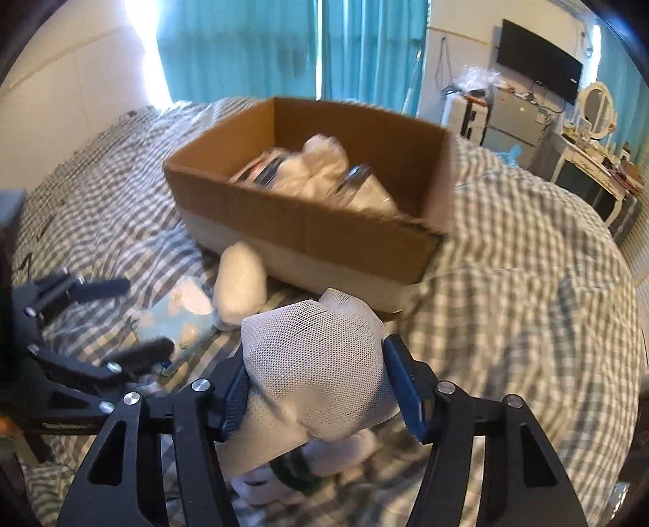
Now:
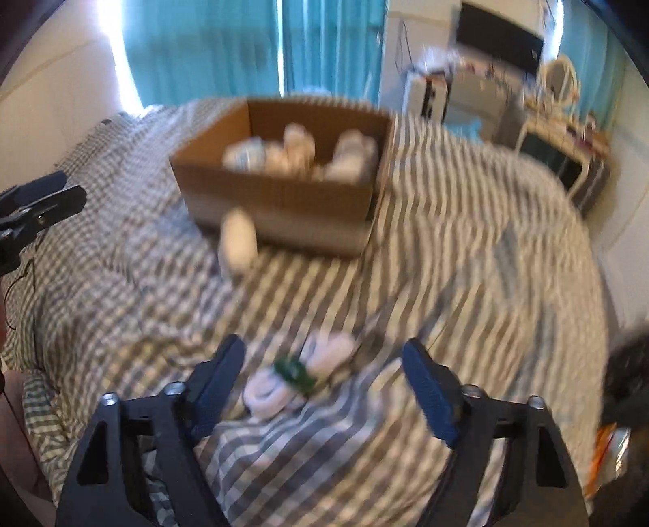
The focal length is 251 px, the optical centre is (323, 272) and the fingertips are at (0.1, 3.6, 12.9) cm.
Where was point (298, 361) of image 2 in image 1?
[299, 457]
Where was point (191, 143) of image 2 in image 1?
[194, 144]
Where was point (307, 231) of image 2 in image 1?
[334, 276]
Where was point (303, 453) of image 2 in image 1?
out of view
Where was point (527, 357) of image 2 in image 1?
[566, 446]
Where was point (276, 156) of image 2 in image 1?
[299, 172]
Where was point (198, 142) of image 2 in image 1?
[202, 143]
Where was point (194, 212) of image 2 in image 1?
[193, 232]
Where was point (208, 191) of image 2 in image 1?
[210, 207]
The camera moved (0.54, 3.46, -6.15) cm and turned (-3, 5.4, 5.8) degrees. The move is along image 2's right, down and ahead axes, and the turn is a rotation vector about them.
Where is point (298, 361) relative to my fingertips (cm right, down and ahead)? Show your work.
Match in image 1: (299, 457)
Lens distortion: too large to triangulate
Estimated depth ~ 17.9 cm
Right of the camera ~ -1.9 cm
Down from the camera ~ 6.7 cm
Offset = (right, down, depth) - fingertips = (-1.9, 6.7, 17.9) - (0.1, 3.6, 12.9) = (-2.0, 3.1, 5.0) cm
Between the fingers? no
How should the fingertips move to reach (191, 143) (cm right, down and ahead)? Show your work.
Match in image 1: (194, 144)
Lens distortion: too large to triangulate
Estimated depth ~ 22.3 cm
Right of the camera ~ -14.7 cm
Down from the camera ~ -14.3 cm
Offset = (right, down, depth) - fingertips = (-14.7, -14.3, 22.3) - (0.1, 3.6, 12.9) = (-14.8, -17.9, 9.4) cm
Between the fingers? no
